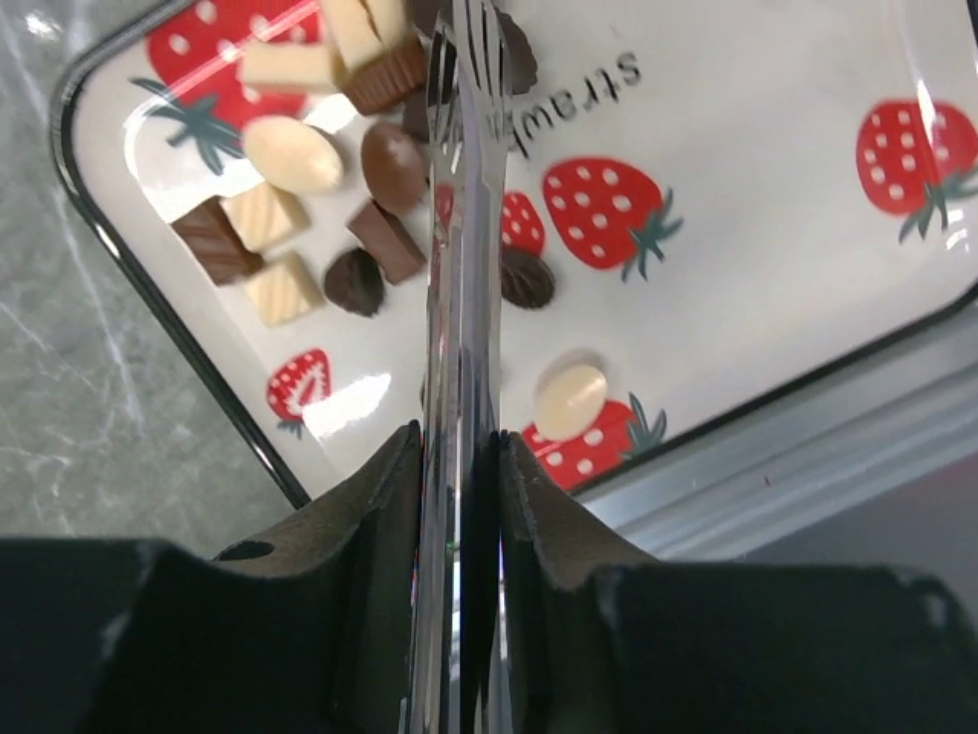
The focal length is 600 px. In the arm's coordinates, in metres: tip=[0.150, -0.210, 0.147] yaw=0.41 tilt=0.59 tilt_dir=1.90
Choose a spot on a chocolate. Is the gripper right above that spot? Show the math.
Chocolate: pixel (205, 228)
Spot straight below the gripper: (463, 441)
Gap right in the image ≈ -0.106 m
Gap up in the image ≈ 0.044 m
Image right, in the arm's axes = (cos(yaw), sin(yaw)) = (cos(0.41), sin(0.41)) = (0.917, 0.399)
Image up, in the arm's axes = (-sin(yaw), cos(yaw)) = (-0.399, 0.917)
Move = gap right × image right + gap up × image up = -0.106 × (0.917, 0.399) + 0.044 × (-0.399, 0.917) = (-0.115, -0.002) m
New position = tip + move = (0.150, -0.210) + (-0.115, -0.002) = (0.035, -0.212) m
Length of the move = √((-0.115)² + (-0.002)²) = 0.115 m
Lined up (within 0.02 m)? 0.115 ≥ 0.02, so no
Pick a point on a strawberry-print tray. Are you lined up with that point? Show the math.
Strawberry-print tray: pixel (741, 182)
Spot straight below the gripper: (463, 441)
Gap right in the image ≈ 0.124 m
Gap up in the image ≈ 0.066 m
Image right, in the arm's axes = (cos(yaw), sin(yaw)) = (cos(0.41), sin(0.41)) = (0.917, 0.399)
Image up, in the arm's axes = (-sin(yaw), cos(yaw)) = (-0.399, 0.917)
Move = gap right × image right + gap up × image up = 0.124 × (0.917, 0.399) + 0.066 × (-0.399, 0.917) = (0.087, 0.110) m
New position = tip + move = (0.150, -0.210) + (0.087, 0.110) = (0.237, -0.100) m
Length of the move = √(0.087² + 0.110²) = 0.140 m
Lined up (within 0.02 m)? 0.140 ≥ 0.02, so no
